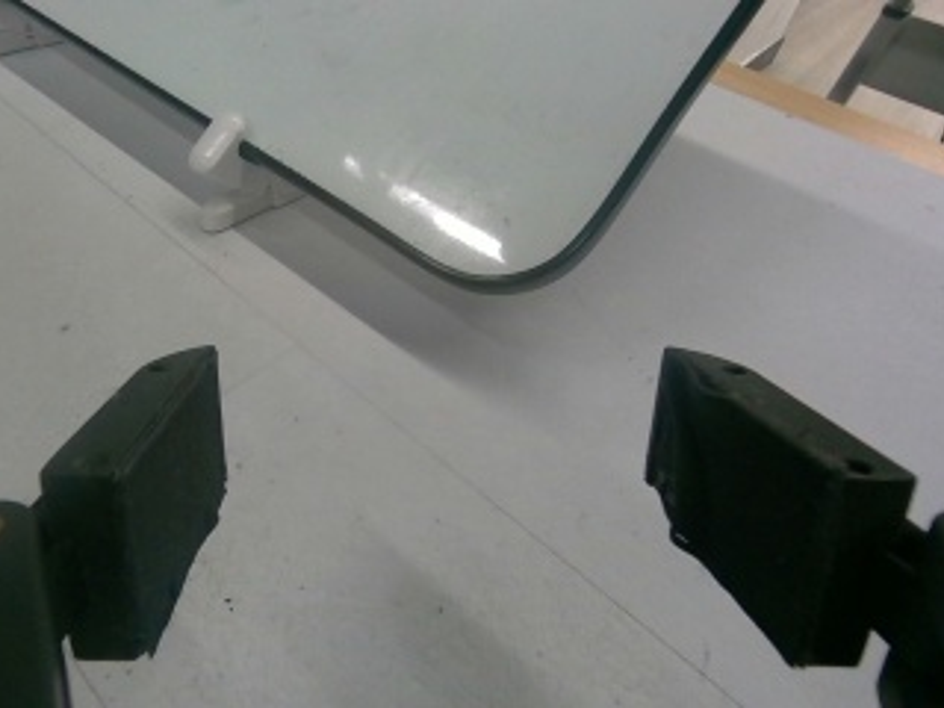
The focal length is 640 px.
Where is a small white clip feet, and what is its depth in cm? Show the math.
Pixel: (261, 193)
Endpoints: (213, 123), (252, 215)
Size in pixels = sqrt((252 - 213)^2 + (215 - 123)^2) = 100 px
True size ≈ 3.5 cm
Depth = focal length * true size / size in pixels = 640 * 3.5 / 100 = 22.4 cm
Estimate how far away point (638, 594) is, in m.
0.152
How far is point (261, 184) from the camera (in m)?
0.224
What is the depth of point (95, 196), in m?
0.233
